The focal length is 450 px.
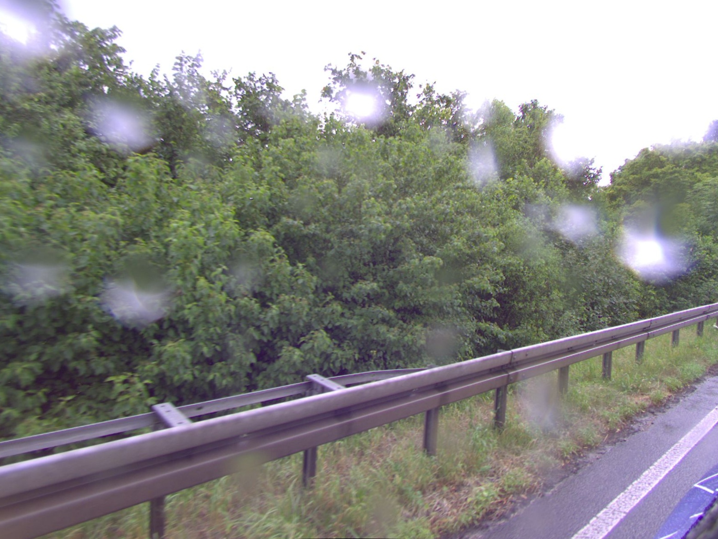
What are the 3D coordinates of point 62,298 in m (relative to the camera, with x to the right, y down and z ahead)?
(-2.14, 0.20, 3.18)

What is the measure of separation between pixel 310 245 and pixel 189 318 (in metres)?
2.03

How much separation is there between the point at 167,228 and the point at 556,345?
718 centimetres

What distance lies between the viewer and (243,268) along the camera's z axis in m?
4.19

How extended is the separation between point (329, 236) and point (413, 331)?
8.73 feet

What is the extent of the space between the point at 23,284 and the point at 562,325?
29.1 feet

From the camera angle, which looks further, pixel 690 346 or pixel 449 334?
pixel 690 346

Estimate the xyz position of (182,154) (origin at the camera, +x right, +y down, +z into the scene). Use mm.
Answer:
(-2505, -1573, 6265)

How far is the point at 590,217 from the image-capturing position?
1402cm

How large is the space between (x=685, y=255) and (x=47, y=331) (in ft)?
47.6

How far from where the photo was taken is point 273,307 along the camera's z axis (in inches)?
164

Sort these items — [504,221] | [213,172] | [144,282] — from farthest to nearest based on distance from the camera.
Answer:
[504,221]
[213,172]
[144,282]

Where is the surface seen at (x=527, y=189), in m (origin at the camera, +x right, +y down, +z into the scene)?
(4.36, -1.99, 11.62)

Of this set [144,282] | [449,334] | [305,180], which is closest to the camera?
[144,282]

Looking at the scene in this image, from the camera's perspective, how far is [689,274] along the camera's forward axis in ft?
44.5

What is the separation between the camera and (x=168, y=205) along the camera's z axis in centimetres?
449

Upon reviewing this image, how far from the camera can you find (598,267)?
1010 cm

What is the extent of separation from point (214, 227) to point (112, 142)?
3.00m

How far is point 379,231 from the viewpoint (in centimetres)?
501

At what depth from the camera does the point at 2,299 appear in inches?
116

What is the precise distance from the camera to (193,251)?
4.00m

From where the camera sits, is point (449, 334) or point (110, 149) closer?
point (110, 149)

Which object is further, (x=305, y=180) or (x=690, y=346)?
(x=690, y=346)
